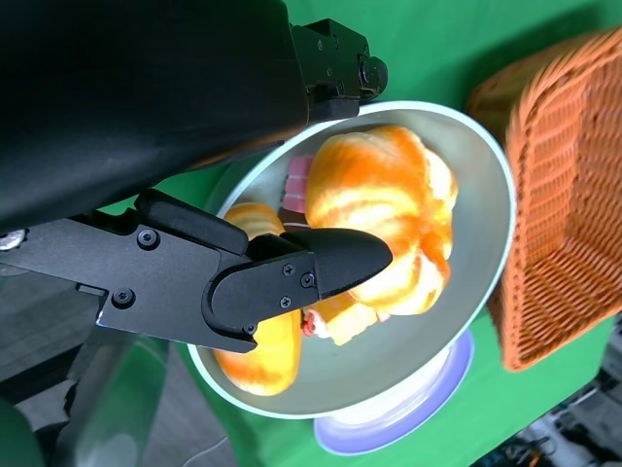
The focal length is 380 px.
> how far away is point 430,58 from the camera in this shot
Measure in cm. Digits only.
27.1
> the depth at point 444,330? Measure in cm. Digits only.
29.6
> Camera-to-point 127,318 range? Measure in cm. Digits only.
10.2
> Out of point 433,100 and point 503,231, which one is the farther away?
point 433,100
> Determine whether point 310,448 is located at a distance greater than 80 centimetres from the camera. (yes/no)
No
> Distance of point 315,445 from the lens? Measure in cm. Digits only.
45.9
> Please give distance of point 433,100 from point 444,330. Measure in cm. Digits only.
17.6
